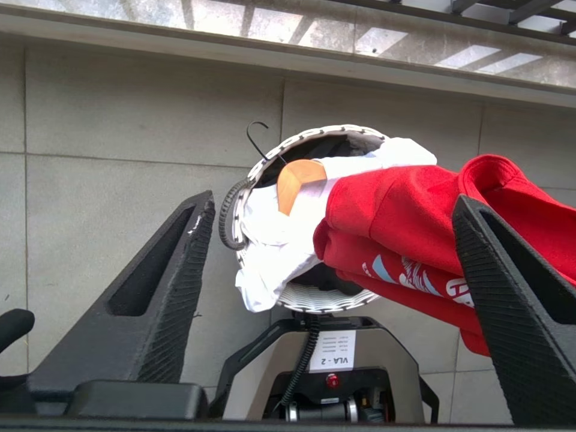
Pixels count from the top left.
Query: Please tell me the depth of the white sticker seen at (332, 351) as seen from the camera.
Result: About 0.882 m from the camera.
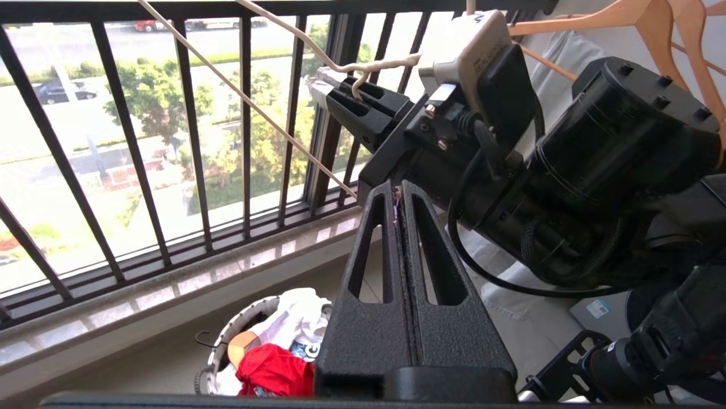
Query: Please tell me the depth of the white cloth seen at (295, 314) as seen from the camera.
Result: About 1.131 m from the camera.
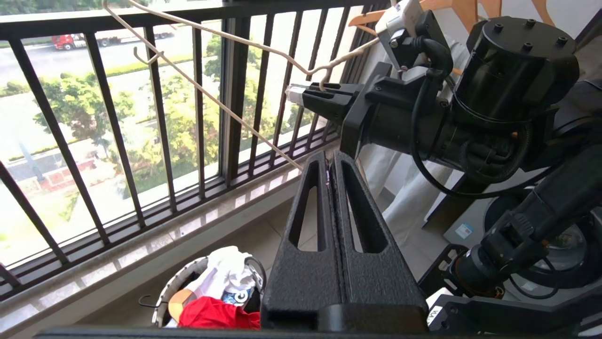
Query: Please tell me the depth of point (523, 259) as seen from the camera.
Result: About 0.564 m from the camera.
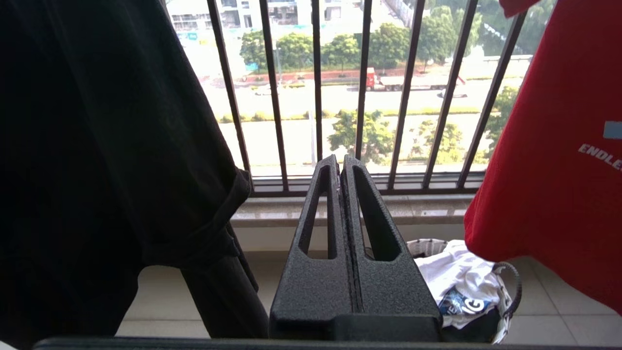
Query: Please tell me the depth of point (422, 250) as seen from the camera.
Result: About 0.987 m from the camera.
